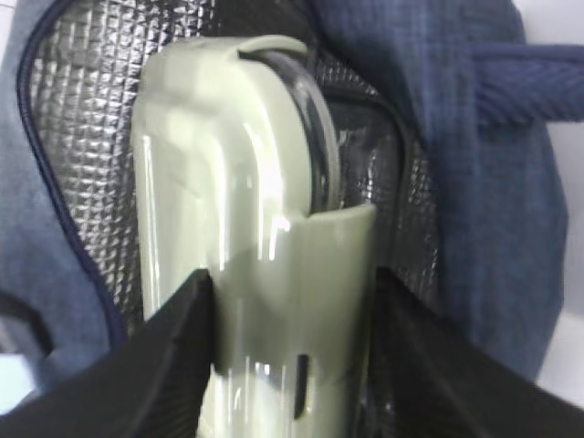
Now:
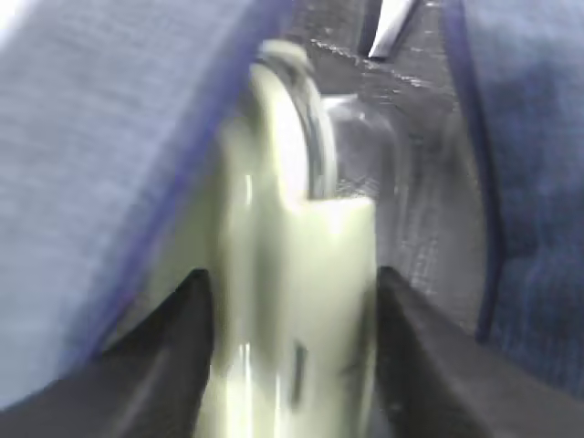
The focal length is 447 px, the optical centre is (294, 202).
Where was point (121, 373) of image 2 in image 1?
on the gripper
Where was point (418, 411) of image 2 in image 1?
on the gripper
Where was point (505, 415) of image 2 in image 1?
on the gripper
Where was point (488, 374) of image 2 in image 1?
on the gripper
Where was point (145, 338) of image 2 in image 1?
on the gripper
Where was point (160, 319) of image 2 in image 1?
on the gripper
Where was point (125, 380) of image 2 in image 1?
on the gripper
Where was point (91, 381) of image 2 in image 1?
on the gripper
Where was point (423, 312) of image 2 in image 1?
on the gripper
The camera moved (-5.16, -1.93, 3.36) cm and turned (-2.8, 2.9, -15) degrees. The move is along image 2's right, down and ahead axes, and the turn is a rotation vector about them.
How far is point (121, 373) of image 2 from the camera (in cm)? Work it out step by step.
In image 1: it moves with the camera, so can't triangulate
Estimated depth ≈ 7.2 cm
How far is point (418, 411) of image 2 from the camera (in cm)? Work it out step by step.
In image 1: it moves with the camera, so can't triangulate
Estimated depth ≈ 8.3 cm
